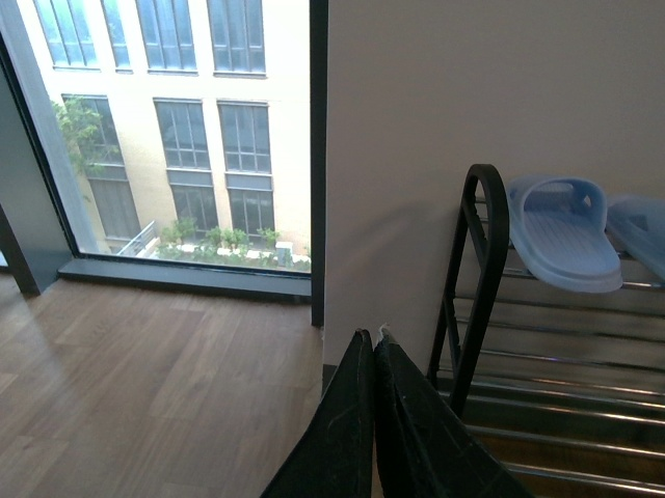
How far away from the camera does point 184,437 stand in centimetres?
79.9

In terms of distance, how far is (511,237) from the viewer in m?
0.429

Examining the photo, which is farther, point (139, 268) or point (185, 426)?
point (139, 268)

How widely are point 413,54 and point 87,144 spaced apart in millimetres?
933

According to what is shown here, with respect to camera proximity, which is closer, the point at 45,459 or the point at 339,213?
the point at 339,213

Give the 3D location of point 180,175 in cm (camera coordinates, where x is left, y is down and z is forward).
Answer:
(39.4, -20.3, 107.7)

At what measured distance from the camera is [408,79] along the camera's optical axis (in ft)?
1.665

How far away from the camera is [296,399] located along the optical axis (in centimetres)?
87.1

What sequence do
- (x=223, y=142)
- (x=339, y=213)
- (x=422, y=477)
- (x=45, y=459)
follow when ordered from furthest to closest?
(x=223, y=142) → (x=45, y=459) → (x=339, y=213) → (x=422, y=477)

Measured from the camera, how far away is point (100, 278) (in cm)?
120.7

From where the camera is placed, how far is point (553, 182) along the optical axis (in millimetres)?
442

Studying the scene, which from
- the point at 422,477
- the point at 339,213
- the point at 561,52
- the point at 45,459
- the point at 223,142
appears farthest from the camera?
the point at 223,142

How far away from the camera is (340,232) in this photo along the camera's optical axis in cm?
63.5

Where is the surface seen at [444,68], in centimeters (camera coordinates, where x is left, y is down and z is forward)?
(-13.5, -22.2, 49.6)

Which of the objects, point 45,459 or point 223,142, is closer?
point 45,459

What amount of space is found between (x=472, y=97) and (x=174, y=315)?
2.981 ft

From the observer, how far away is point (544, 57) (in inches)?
18.71

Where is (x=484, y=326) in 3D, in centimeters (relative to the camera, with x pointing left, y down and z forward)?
(-16.4, 7.8, 44.3)

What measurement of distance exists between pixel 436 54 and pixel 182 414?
31.18 inches

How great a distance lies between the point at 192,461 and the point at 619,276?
74.1 centimetres

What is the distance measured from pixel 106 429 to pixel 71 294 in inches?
20.22

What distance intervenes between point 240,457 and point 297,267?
0.551m

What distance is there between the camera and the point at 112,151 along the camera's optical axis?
1.070 meters
